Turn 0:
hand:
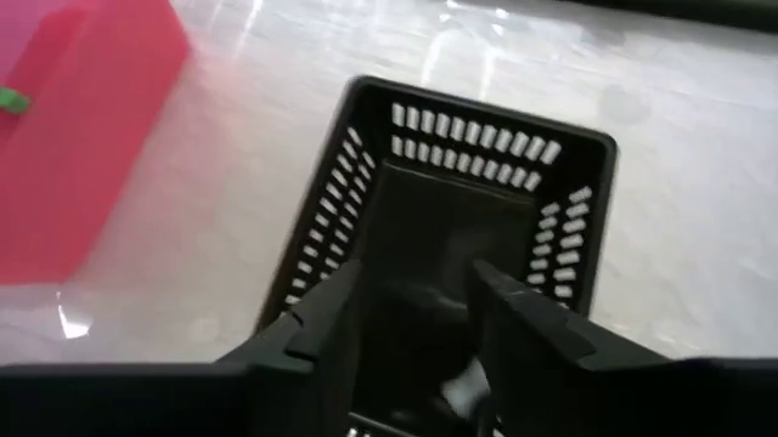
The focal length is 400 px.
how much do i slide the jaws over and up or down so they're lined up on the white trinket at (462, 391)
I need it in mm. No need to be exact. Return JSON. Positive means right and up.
{"right_mm": 24, "up_mm": -82}
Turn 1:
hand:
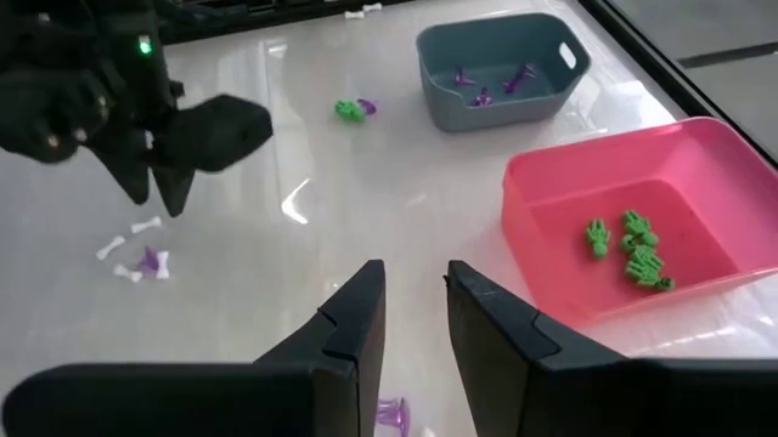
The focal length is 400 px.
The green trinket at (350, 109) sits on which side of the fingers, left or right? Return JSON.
{"value": "left"}
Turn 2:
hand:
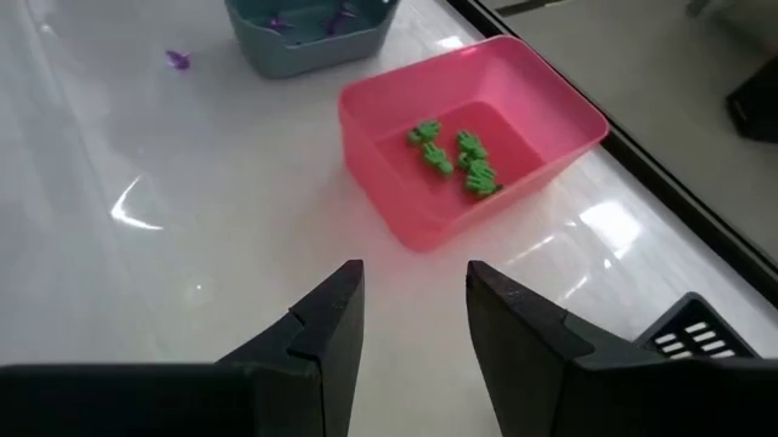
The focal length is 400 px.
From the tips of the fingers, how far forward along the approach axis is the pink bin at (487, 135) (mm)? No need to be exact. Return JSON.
{"value_mm": 277}
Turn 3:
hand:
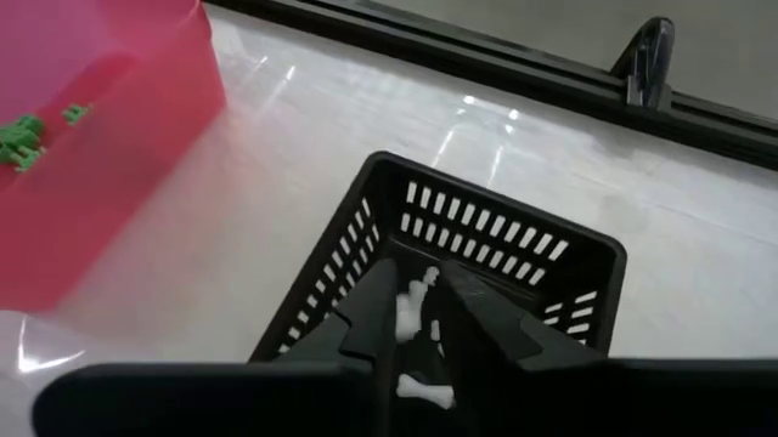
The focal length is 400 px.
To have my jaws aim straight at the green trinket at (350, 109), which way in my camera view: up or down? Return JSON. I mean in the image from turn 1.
{"value": "up"}
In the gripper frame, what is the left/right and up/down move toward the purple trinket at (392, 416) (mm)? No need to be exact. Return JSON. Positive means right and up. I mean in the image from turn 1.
{"right_mm": -7, "up_mm": -163}
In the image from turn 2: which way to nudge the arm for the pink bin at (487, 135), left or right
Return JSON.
{"value": "right"}
